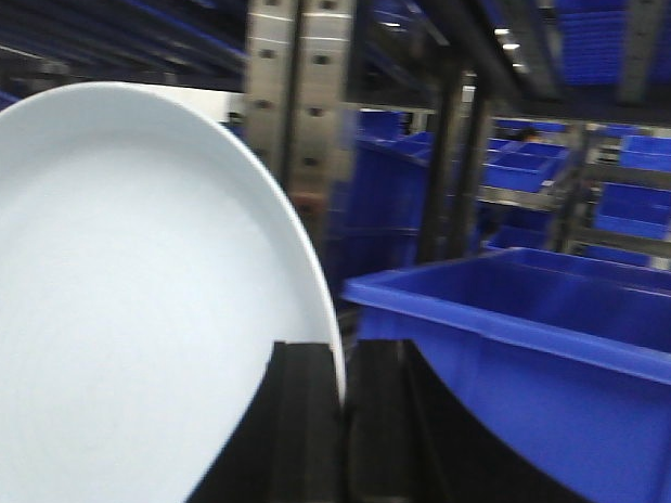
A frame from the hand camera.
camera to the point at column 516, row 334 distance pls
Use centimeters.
36.5 cm

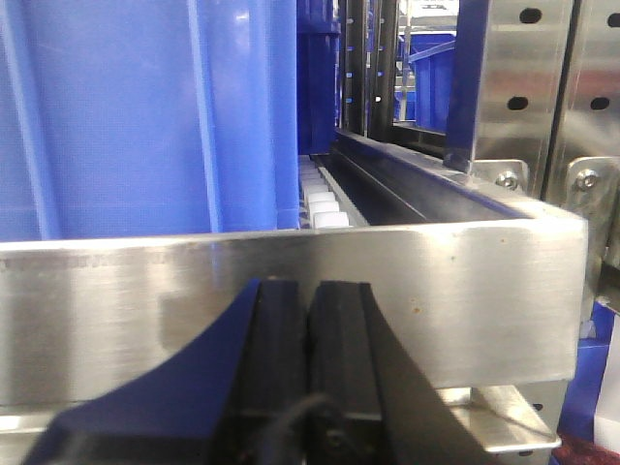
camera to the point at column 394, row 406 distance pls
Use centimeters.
6.9 cm

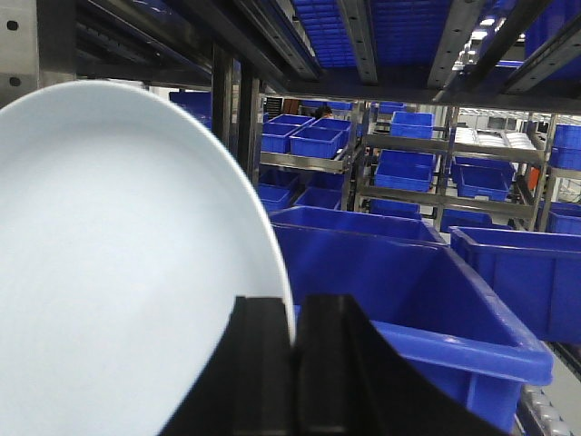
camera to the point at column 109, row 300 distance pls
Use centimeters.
15.8 cm

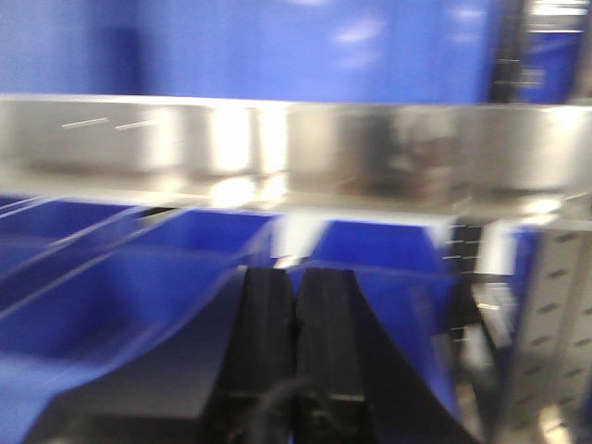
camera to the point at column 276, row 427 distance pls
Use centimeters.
7.3 cm

